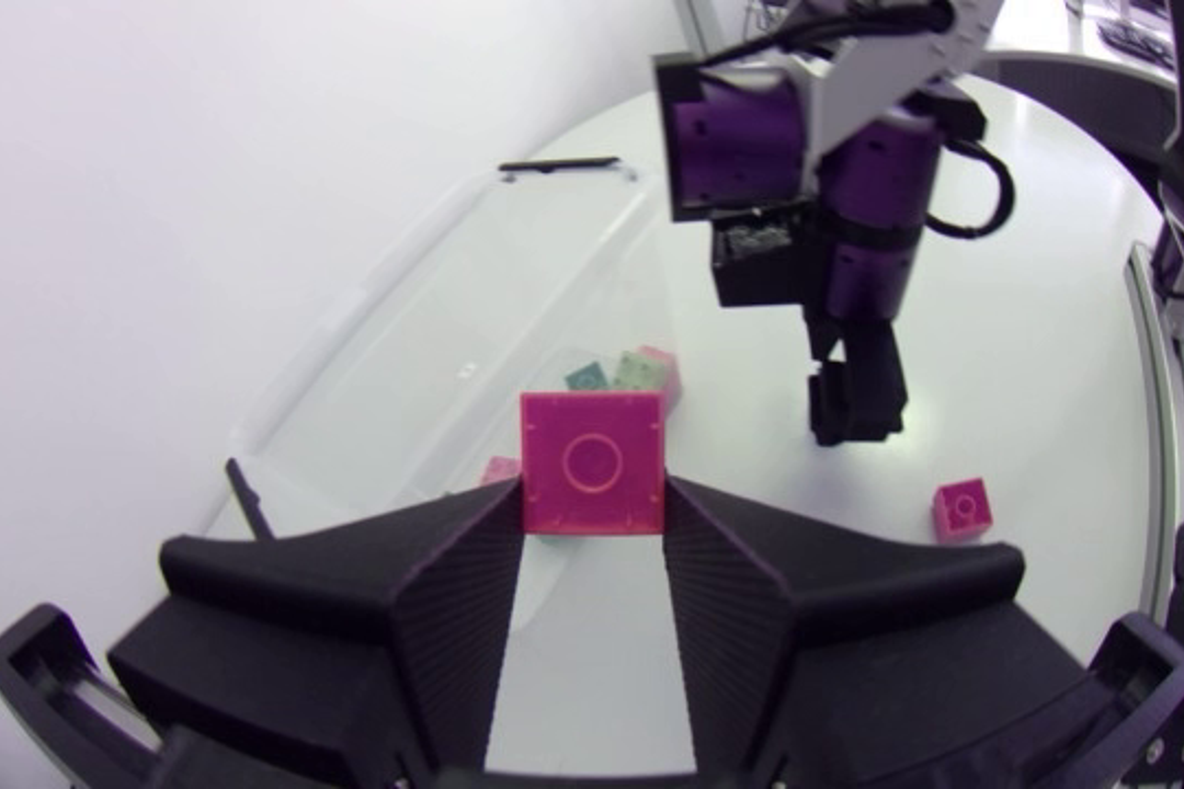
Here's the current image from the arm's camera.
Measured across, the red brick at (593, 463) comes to 3 cm.
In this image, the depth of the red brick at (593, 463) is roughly 10 cm.
